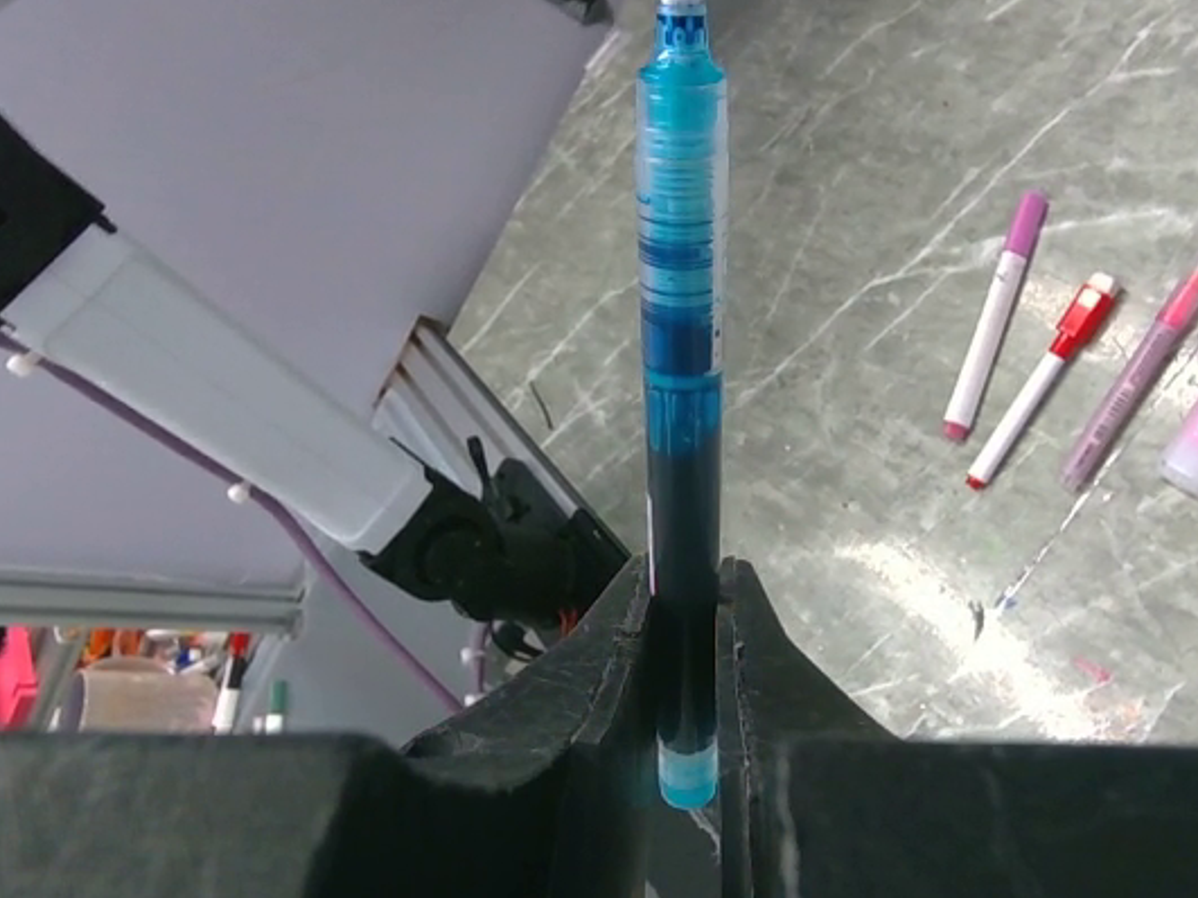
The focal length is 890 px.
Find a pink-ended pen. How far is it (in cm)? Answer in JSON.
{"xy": [991, 317], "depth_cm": 42.3}
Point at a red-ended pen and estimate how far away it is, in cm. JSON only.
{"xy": [1036, 393], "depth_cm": 40.6}
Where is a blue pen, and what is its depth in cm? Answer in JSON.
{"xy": [680, 271], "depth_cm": 9.8}
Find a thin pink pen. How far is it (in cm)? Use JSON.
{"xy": [1144, 366], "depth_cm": 37.5}
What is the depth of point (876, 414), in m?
0.465
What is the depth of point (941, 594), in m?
0.425
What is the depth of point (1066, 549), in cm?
39.2
